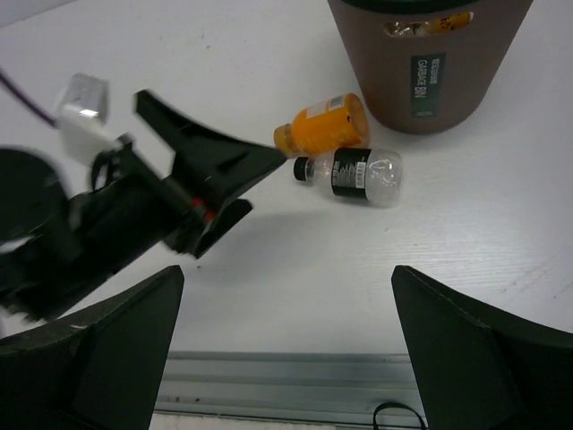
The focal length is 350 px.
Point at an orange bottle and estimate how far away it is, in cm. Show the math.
Location: (335, 123)
Edge pixels: (274, 135), (365, 117)
Size in the image = sqrt((365 - 274)^2 + (135 - 117)^2) = 93 px
Physical size ≈ 12.3 cm
Distance = focal length * physical size / size in the image = 350 * 12.3 / 93 = 46.3 cm
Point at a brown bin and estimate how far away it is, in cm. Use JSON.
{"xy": [464, 55], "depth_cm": 29.0}
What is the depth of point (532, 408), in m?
0.064
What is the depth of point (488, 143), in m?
0.426
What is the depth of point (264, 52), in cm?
55.8
